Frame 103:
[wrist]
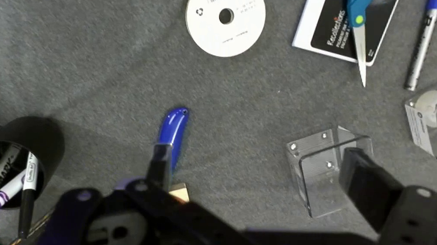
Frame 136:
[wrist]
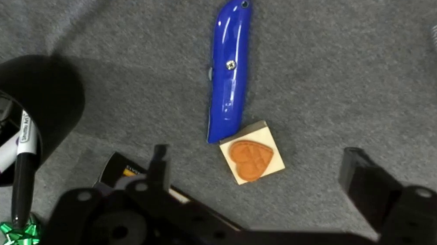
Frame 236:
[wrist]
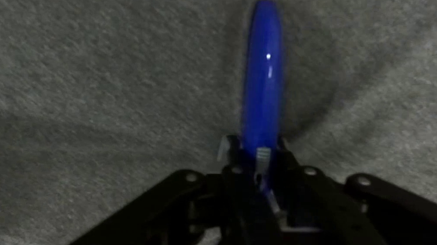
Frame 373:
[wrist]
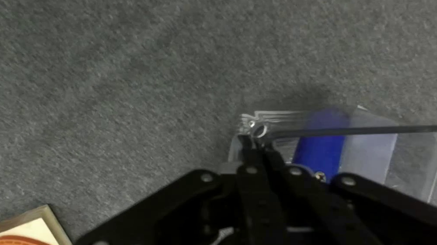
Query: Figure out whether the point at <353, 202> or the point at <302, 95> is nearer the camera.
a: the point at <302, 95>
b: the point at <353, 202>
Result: b
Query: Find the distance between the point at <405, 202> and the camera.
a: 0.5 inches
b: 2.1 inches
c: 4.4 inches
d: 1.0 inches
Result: c
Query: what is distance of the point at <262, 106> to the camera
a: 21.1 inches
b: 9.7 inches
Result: b
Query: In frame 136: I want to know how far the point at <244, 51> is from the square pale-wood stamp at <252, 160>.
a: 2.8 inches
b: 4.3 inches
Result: b
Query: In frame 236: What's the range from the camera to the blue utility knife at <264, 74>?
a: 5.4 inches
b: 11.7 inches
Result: a
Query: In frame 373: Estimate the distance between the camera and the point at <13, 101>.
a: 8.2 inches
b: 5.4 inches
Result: a
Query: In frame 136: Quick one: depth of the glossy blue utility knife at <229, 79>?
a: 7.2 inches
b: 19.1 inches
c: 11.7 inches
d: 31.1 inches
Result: c
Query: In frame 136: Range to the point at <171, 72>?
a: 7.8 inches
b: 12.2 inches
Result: b
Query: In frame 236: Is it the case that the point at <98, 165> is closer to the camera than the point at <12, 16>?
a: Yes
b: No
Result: b
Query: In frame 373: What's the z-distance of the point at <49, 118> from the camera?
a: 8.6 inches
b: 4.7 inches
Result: a
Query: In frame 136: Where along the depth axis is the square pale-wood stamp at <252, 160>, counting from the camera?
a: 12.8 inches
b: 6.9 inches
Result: a
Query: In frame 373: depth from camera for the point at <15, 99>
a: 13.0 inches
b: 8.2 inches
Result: b
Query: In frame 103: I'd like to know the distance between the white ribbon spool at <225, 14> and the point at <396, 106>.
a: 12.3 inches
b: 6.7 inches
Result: a
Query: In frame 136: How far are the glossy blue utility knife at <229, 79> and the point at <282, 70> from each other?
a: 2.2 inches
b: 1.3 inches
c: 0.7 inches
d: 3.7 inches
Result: a
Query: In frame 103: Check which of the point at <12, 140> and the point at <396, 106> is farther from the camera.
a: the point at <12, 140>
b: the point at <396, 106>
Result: b
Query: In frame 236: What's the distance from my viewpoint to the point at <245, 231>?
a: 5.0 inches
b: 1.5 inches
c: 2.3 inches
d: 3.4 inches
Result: d
